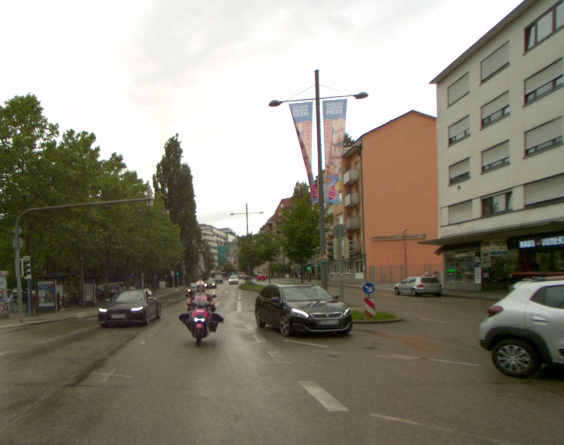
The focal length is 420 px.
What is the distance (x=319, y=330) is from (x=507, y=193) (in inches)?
940

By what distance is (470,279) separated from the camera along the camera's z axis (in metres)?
34.6

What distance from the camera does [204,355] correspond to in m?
9.61

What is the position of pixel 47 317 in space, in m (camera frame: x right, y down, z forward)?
(-13.38, 5.21, 20.98)

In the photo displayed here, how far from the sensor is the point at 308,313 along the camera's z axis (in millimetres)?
11488

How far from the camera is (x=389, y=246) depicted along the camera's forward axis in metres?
54.3

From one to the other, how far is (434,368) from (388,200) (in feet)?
156

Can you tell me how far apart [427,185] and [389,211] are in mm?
5034

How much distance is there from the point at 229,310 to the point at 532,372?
17.1m

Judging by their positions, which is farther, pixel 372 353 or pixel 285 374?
pixel 372 353

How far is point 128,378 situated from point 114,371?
2.71 ft

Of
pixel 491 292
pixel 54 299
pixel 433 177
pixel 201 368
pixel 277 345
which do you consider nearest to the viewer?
pixel 201 368

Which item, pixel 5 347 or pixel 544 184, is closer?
pixel 5 347

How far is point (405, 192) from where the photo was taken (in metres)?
55.3

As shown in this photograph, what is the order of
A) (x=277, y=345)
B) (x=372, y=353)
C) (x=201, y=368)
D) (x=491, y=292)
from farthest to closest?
(x=491, y=292), (x=277, y=345), (x=372, y=353), (x=201, y=368)

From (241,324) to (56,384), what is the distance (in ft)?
33.3

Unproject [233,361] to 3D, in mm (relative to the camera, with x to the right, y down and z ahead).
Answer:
(-1062, 3013, 8893)

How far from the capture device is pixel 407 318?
1716cm

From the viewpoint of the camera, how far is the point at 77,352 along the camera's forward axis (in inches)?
372

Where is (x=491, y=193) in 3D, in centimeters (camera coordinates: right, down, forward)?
(1260, -146, 3257)

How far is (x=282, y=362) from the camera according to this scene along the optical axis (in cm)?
890

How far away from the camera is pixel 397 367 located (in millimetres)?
8499

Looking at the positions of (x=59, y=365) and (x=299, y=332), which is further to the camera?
(x=299, y=332)
